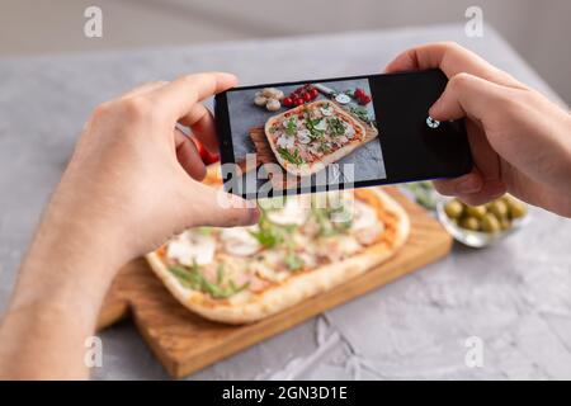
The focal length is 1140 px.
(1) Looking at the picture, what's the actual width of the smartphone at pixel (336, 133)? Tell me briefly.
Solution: Best guess: 6.6 centimeters.
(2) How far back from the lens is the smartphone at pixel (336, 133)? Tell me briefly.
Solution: About 71.0 centimeters from the camera.
